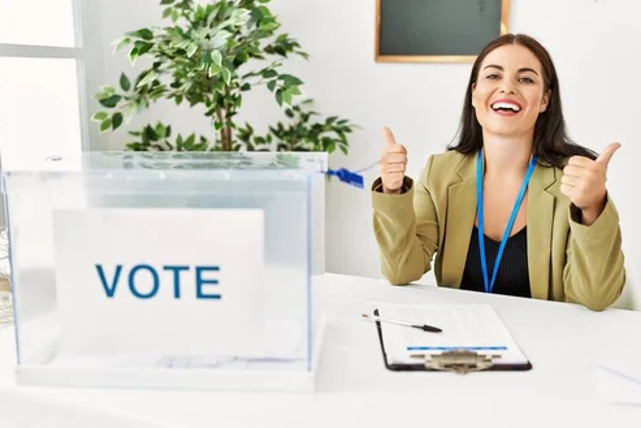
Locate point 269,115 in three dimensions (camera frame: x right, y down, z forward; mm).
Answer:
(-210, -410, 2924)

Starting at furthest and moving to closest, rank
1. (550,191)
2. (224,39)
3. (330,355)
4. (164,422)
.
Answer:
1. (224,39)
2. (550,191)
3. (330,355)
4. (164,422)

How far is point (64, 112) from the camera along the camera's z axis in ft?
9.38

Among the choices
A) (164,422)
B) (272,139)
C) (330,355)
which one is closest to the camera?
(164,422)

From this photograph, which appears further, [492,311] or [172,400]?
[492,311]

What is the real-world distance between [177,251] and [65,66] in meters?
2.18

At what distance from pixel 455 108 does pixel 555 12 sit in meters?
0.47

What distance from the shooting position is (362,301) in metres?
1.28

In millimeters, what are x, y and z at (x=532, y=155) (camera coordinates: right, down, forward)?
(475, -131, 1578)

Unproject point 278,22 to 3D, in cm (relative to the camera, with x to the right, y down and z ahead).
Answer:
(-16, -74, 272)

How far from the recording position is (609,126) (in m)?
2.39

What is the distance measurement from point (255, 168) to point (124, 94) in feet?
7.01

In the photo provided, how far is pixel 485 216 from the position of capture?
5.19ft

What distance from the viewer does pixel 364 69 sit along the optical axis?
272cm

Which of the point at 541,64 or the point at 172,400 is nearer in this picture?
the point at 172,400

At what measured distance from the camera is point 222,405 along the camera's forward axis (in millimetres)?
895

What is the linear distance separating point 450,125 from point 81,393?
1953 mm

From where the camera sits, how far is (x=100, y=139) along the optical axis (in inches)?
118

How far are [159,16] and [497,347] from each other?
93.2 inches

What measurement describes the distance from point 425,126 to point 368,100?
25 cm

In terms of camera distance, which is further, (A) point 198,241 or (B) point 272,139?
(B) point 272,139

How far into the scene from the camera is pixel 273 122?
9.59ft

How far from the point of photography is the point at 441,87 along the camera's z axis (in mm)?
2609
